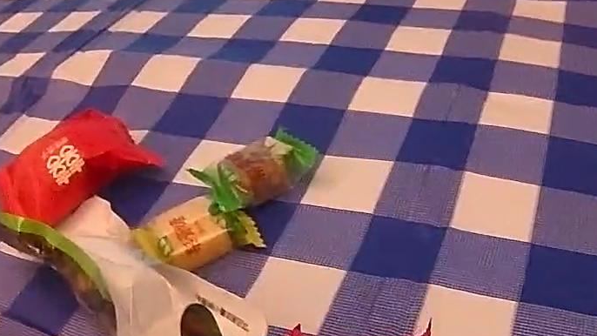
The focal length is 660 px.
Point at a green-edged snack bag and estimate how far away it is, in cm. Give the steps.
Position in the image: (262, 169)
Edges: (212, 193), (311, 146)
Span in the image = √((311 − 212)² + (193 − 146)²) = 110 px
Physical span ≈ 4.1 cm
Distance = focal length × physical span ÷ span in the image = 660 × 4.1 ÷ 110 = 24.6 cm
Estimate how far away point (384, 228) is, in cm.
22.4
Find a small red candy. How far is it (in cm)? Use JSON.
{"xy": [88, 150], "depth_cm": 24.0}
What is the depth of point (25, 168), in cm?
23.7
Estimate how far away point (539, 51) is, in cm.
29.9
